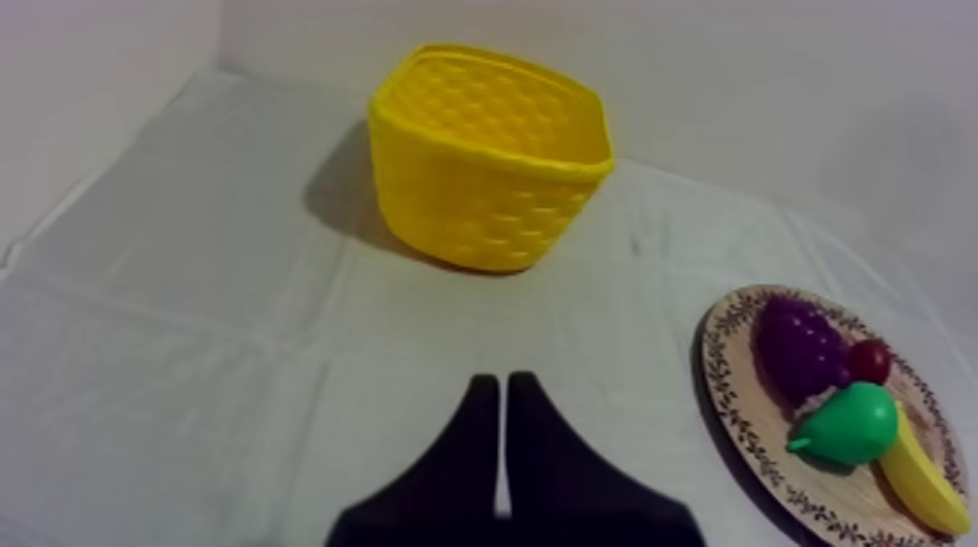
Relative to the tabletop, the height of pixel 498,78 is 0.089 m.
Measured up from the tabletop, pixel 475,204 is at 0.067 m.
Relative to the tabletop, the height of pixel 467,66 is 0.095 m.
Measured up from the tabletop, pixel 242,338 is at 0.000 m.
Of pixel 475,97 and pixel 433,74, pixel 433,74 is higher.
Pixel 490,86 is 0.079 m above the tabletop.
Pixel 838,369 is 0.050 m above the tabletop.
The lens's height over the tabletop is 0.280 m.
